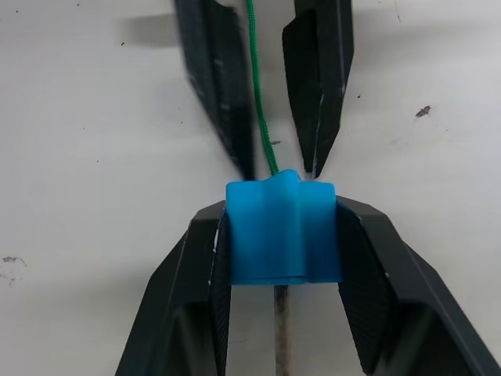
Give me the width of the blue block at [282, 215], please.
1.1 inches.
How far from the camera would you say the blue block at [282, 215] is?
3.1 inches.
